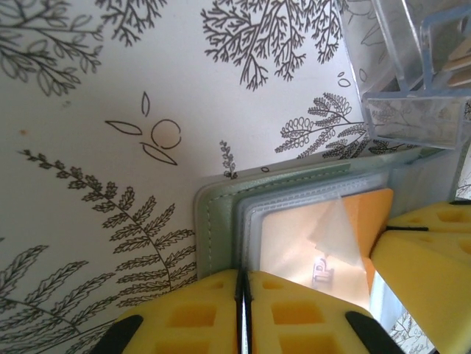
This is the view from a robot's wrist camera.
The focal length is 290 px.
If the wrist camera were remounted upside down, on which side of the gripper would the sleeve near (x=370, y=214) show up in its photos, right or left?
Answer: left
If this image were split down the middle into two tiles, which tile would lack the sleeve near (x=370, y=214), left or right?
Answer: left
